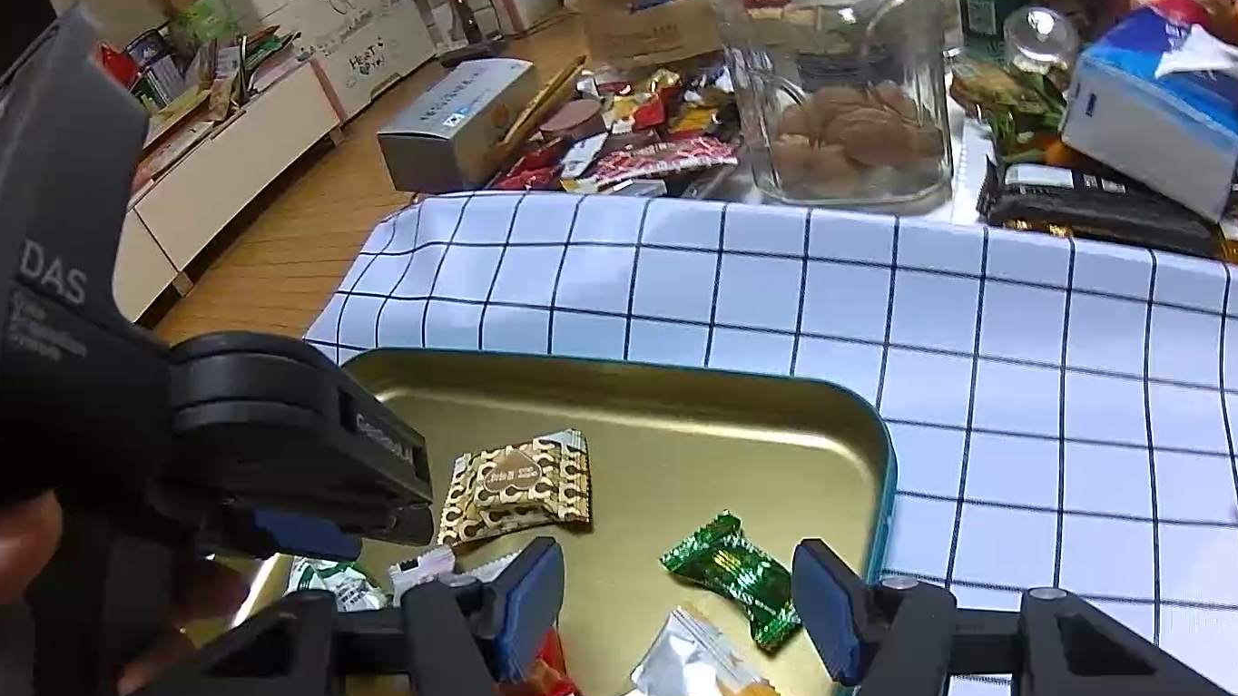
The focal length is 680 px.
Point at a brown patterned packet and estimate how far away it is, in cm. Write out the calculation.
Pixel: (521, 485)
Edge pixels: (504, 445), (517, 530)
Apparent size = √((517 - 504)² + (530 - 445)²) = 86 px
Physical size ≈ 3.9 cm
Distance = focal length × physical size / apparent size = 680 × 3.9 / 86 = 30.8 cm
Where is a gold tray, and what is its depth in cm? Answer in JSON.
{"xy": [682, 444], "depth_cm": 30.2}
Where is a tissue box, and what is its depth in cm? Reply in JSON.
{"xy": [440, 145], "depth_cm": 45.0}
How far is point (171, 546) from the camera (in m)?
0.118
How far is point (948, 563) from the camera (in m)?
0.232
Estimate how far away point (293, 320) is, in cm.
114.9
